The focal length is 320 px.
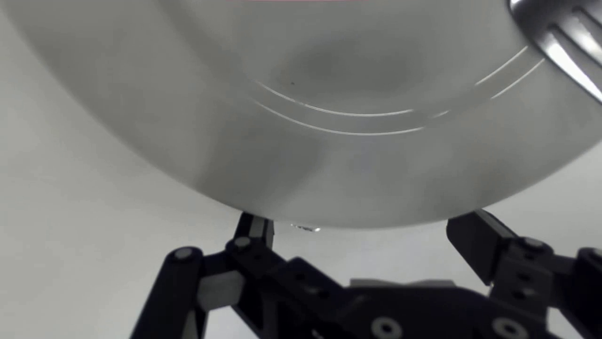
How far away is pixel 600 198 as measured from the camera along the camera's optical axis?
0.174 m

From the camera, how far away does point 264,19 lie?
129 mm

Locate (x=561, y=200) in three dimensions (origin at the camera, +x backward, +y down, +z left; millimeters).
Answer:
(-173, 17, -143)

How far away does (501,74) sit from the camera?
5.72 inches

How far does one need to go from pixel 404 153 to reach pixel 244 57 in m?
0.085

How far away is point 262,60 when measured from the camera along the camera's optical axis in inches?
5.40

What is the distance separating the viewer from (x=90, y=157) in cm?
14.5

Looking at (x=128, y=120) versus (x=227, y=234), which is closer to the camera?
(x=128, y=120)

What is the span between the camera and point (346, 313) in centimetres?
7.5

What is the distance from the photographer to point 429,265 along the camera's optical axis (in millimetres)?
184

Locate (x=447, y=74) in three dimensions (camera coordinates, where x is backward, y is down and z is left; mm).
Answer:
(-144, -42, -68)

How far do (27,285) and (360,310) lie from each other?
7.19 inches

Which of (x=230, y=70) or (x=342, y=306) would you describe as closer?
(x=342, y=306)

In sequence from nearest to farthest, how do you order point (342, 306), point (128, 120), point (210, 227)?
1. point (342, 306)
2. point (128, 120)
3. point (210, 227)

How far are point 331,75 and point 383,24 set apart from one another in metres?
0.029

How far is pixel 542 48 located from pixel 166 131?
166mm

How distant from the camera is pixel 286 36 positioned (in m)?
0.132

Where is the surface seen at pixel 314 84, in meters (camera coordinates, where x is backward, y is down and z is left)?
(-0.144, -0.037, -0.008)

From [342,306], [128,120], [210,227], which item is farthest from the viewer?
[210,227]

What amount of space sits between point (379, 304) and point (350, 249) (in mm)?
100

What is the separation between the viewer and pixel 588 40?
0.134 meters

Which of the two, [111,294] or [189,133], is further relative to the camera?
[111,294]

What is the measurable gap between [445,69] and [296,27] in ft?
0.226
